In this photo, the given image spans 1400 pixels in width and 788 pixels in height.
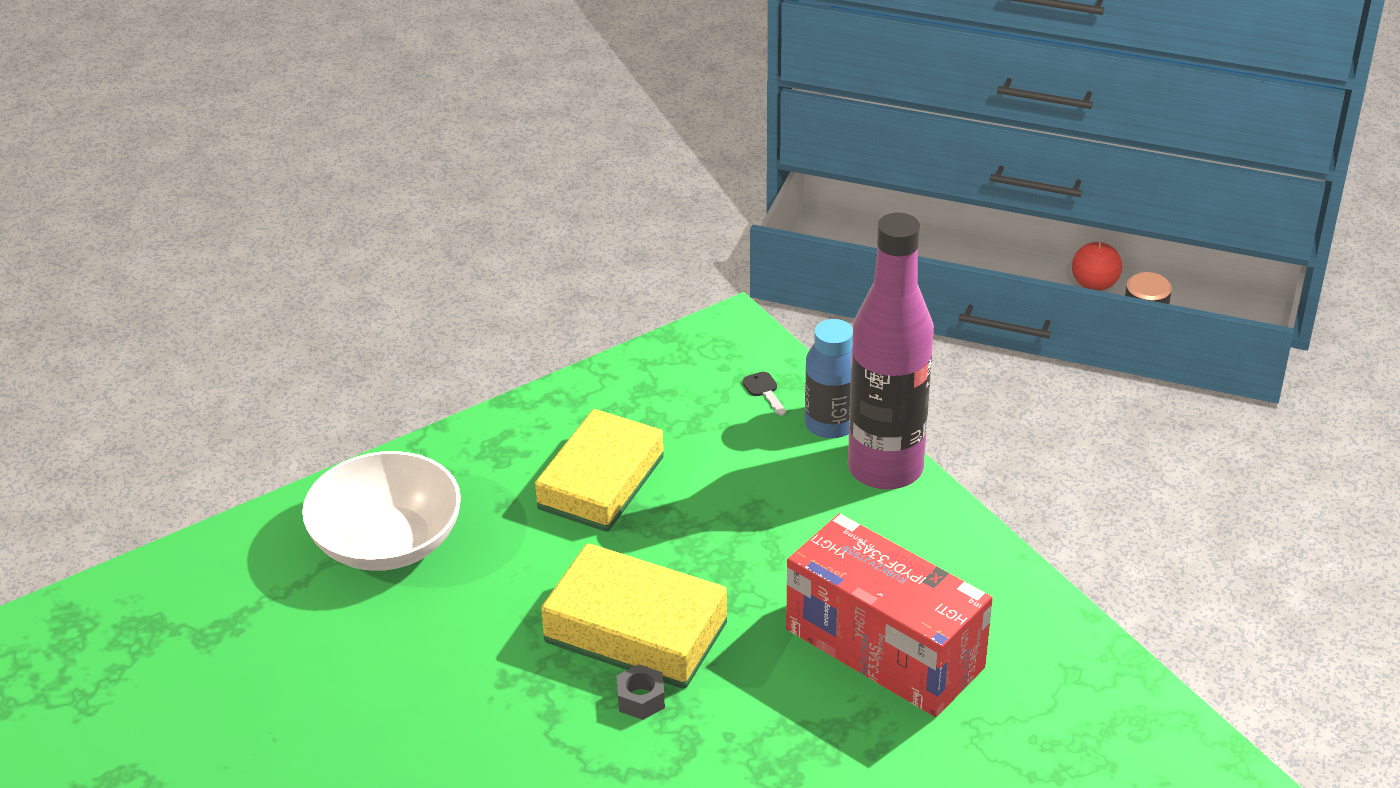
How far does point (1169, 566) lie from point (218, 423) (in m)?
1.391

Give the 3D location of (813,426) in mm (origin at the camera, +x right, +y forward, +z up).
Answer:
(91, 1695, -26)

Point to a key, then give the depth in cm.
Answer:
(764, 388), 173.9 cm

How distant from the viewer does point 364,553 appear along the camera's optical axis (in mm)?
1598

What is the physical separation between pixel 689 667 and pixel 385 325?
1.920m

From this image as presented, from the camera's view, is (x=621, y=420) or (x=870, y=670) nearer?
(x=870, y=670)

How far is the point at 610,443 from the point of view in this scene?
165.1cm

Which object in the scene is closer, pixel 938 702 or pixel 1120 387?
pixel 938 702

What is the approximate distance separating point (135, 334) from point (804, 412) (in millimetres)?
1868

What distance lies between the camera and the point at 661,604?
1.509m

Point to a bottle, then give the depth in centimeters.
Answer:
[829, 379], 165.6 centimeters

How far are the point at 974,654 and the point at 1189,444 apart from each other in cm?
168.8

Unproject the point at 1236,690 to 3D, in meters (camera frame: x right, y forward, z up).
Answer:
(0.687, 2.722, -0.380)

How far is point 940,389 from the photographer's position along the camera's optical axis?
10.444 feet

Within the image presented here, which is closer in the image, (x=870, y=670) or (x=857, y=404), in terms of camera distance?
(x=870, y=670)

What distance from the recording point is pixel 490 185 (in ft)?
11.841

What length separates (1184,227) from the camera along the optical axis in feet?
10.372

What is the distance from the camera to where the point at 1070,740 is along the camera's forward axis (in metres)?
1.455

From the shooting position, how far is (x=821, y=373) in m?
1.655
